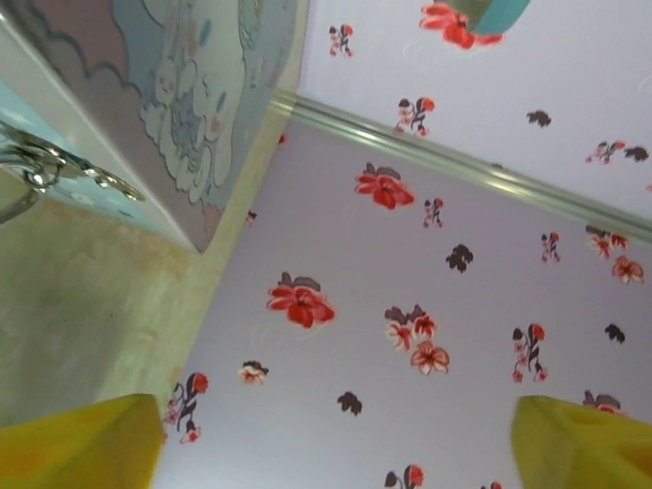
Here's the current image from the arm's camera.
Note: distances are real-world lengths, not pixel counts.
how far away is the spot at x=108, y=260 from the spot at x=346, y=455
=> approximately 55.3 centimeters
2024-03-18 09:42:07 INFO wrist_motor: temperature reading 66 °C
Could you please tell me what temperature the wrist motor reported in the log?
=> The wrist motor reported a temperature of 66 °C.
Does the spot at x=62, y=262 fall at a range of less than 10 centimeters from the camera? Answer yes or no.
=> no
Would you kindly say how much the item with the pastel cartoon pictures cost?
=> Sorry, I can't tell.
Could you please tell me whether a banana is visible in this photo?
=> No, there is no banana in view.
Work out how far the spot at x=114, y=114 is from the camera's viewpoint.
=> approximately 9.0 centimeters
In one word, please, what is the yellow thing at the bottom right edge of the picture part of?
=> Gripper
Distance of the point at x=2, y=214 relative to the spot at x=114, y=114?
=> approximately 6.4 centimeters
